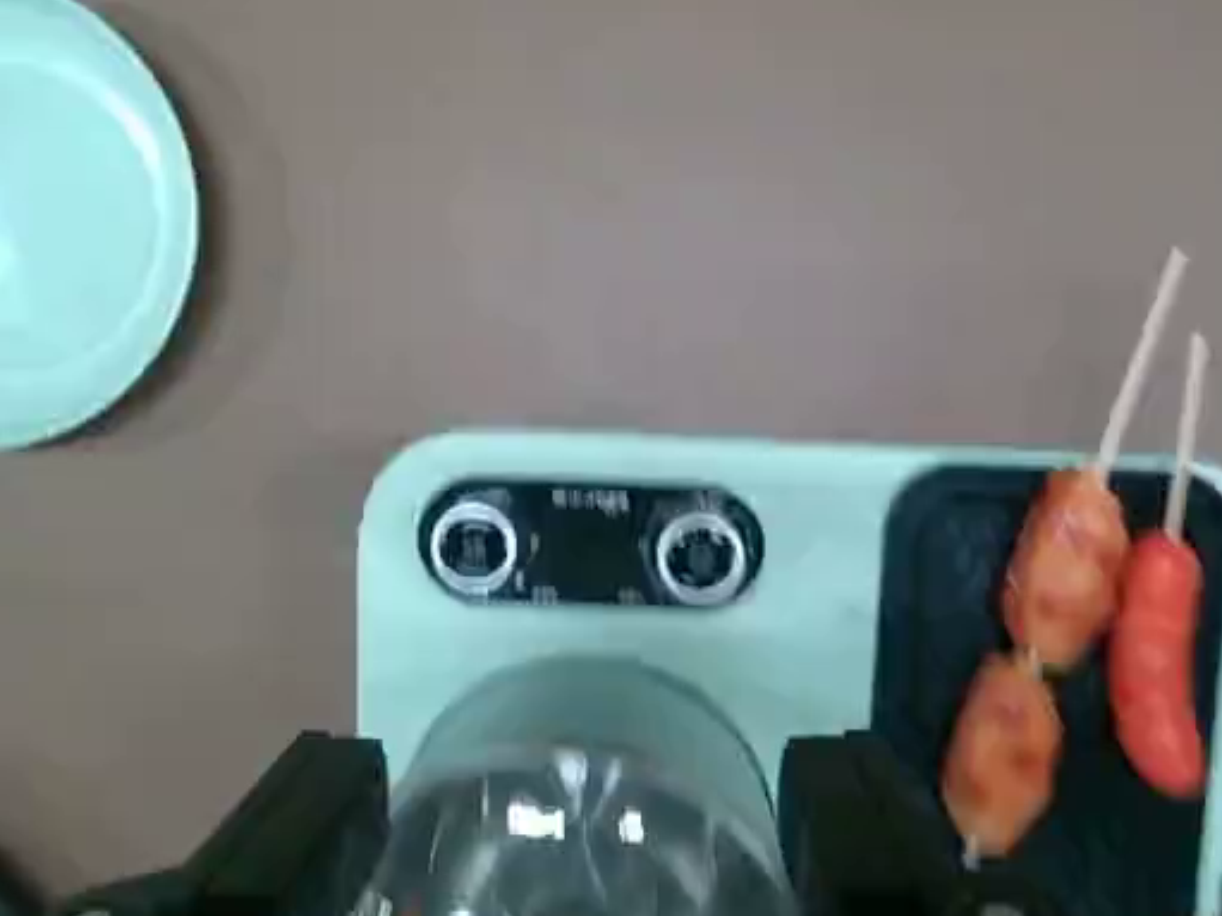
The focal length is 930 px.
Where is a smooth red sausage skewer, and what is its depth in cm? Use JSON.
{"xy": [1158, 666], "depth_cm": 34.0}
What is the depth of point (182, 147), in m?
0.38
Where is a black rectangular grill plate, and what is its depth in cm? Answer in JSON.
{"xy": [921, 596], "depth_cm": 36.3}
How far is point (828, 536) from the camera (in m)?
0.36
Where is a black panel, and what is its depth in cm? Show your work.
Position in the image: (589, 546)
Edge pixels: (589, 604), (591, 482)
Size in the image = √((591 − 589)² + (604 − 482)²) = 122 px
Physical size ≈ 4.8 cm
Depth = focal length × physical size ÷ size in the image = 930 × 4.8 ÷ 122 = 36.6 cm
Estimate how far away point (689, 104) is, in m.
0.40
